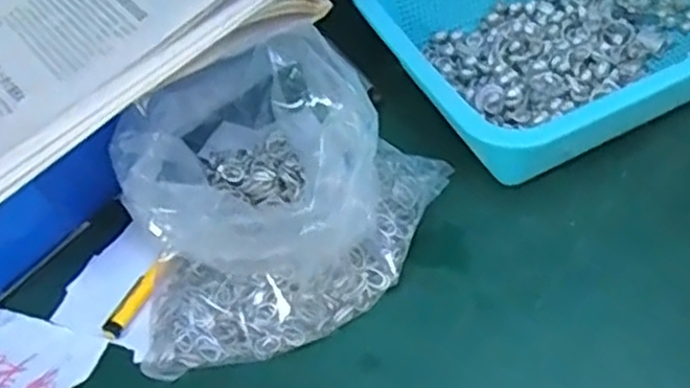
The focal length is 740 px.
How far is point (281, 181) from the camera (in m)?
0.36
